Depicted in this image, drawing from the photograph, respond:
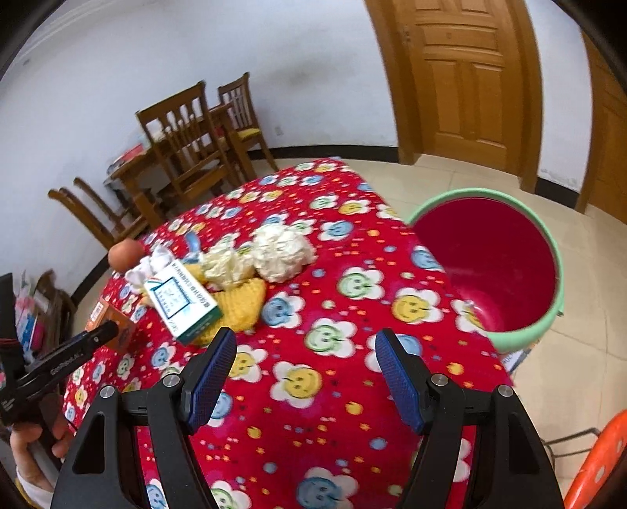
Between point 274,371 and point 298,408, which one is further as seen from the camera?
point 274,371

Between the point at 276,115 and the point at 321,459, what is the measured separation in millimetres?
2311

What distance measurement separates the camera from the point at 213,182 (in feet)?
4.112

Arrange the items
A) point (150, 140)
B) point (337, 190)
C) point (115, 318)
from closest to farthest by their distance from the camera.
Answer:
point (115, 318)
point (337, 190)
point (150, 140)

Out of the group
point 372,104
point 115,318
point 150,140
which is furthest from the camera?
point 372,104

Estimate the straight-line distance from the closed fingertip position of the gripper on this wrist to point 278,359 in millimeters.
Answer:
68

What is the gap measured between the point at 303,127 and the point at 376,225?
1923 millimetres

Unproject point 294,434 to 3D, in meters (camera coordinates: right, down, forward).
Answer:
(-0.009, 0.113, 0.136)

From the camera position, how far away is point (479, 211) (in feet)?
0.973

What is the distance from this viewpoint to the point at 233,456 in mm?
131

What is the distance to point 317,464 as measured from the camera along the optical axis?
11.8cm

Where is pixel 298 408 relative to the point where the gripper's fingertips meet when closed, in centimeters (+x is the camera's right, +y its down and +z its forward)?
(-0.7, 6.1, 2.0)

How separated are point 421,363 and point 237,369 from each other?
15.1 centimetres

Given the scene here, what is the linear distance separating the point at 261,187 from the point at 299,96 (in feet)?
5.458

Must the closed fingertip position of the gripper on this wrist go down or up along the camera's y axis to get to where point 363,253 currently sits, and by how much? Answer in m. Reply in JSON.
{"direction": "up", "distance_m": 0.051}

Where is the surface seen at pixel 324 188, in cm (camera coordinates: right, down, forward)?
(2.5, -12.1, 35.7)

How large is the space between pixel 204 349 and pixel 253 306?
2.51 inches

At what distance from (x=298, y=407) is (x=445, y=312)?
0.131 meters

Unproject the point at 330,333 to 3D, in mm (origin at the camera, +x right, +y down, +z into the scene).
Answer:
(18, 51, 185)

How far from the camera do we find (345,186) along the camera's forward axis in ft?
1.136

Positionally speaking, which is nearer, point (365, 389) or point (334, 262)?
point (365, 389)

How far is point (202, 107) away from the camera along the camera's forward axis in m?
0.995

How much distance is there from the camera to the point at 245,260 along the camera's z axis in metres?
0.230

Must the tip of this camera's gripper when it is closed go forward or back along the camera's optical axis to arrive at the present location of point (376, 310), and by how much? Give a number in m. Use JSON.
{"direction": "forward", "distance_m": 0.059}

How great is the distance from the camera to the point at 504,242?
0.957 ft

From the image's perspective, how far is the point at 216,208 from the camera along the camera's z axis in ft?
1.404

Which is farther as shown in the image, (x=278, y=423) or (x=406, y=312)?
(x=406, y=312)
